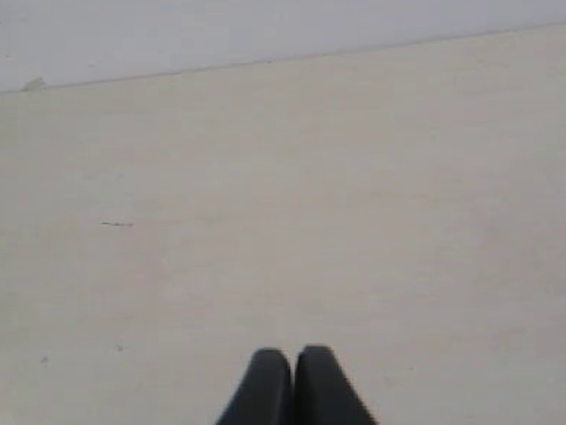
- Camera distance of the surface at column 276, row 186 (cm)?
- 50.0 cm
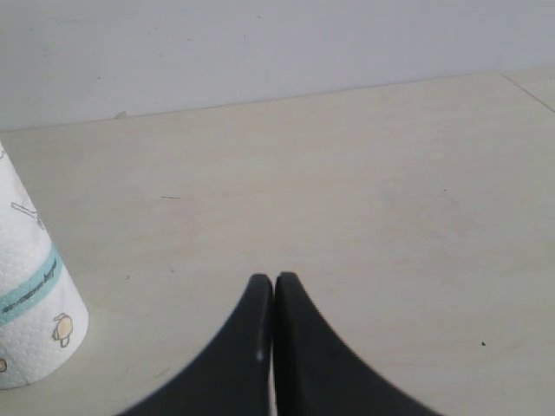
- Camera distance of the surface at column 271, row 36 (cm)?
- 62.0 cm
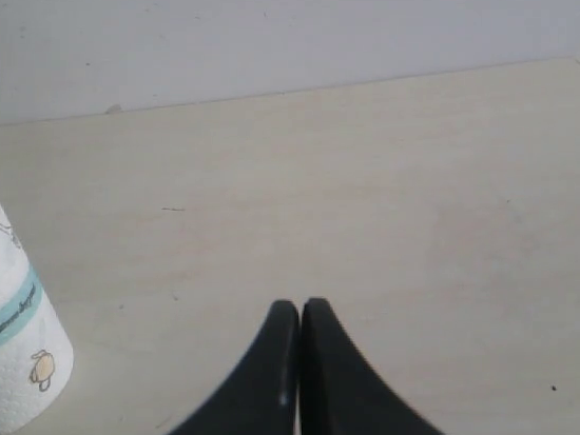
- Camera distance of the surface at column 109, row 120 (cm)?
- 66.3 cm
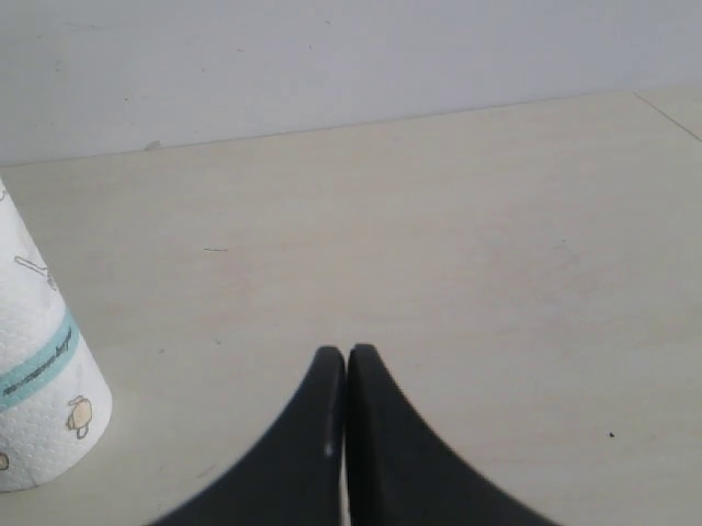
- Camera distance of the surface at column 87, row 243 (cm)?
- 51.2 cm
